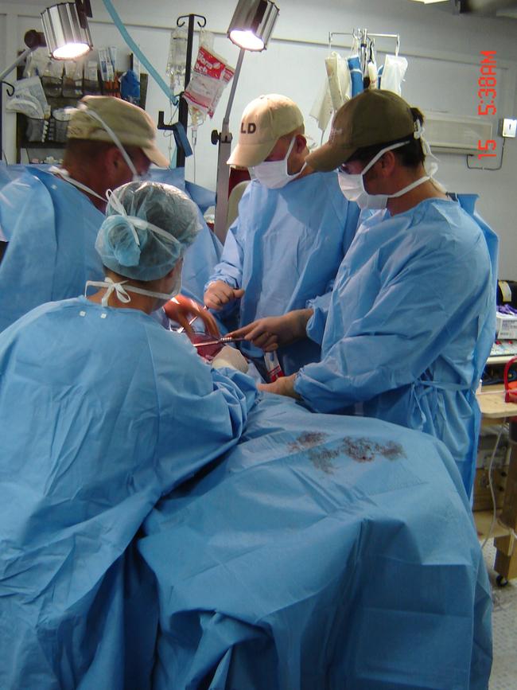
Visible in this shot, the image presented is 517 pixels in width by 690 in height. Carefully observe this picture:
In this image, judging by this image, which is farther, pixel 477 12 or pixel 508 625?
pixel 477 12

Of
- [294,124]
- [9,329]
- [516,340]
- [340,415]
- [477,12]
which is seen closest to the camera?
[9,329]

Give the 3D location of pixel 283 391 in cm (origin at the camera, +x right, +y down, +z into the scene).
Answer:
(7, 14, 177)

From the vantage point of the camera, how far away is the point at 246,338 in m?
1.96

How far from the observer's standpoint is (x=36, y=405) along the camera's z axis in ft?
3.76

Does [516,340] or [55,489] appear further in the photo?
[516,340]

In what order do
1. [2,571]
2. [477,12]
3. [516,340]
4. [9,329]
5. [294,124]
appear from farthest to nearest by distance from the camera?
1. [477,12]
2. [516,340]
3. [294,124]
4. [9,329]
5. [2,571]

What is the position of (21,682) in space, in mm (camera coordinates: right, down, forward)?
(-393, 558, 1013)

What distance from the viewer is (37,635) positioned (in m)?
1.01

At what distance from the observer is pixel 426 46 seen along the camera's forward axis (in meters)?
4.28

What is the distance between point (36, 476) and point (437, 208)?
3.79ft

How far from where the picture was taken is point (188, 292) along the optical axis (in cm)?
240

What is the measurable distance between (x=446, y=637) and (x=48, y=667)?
2.29 feet

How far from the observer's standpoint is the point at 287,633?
3.21ft

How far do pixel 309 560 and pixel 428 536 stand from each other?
25cm

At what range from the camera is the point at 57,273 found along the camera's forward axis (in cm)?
164

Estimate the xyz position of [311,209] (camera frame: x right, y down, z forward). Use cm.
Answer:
(18, -47, 212)

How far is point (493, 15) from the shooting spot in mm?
4113

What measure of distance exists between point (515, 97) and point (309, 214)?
338cm

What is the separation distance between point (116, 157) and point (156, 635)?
1.23 metres

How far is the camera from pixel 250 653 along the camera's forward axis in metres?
1.01

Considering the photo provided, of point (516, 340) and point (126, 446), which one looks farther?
point (516, 340)

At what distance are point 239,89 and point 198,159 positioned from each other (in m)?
0.53
